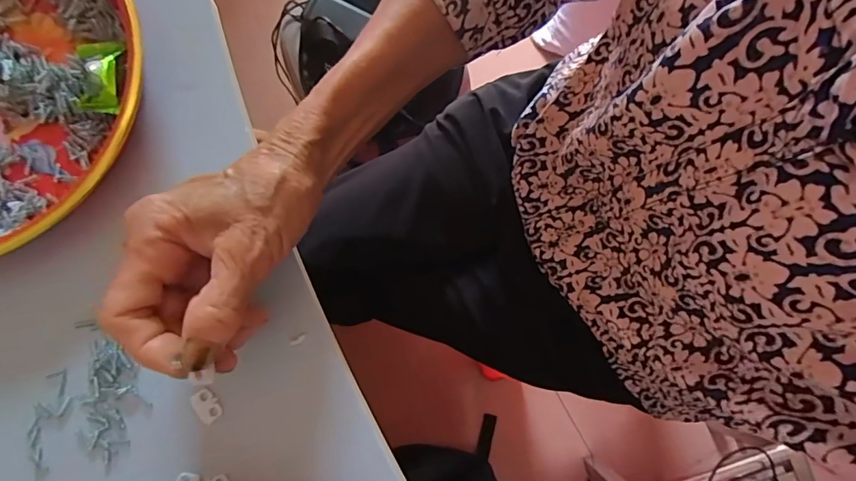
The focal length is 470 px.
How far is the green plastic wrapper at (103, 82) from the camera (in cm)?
27.3
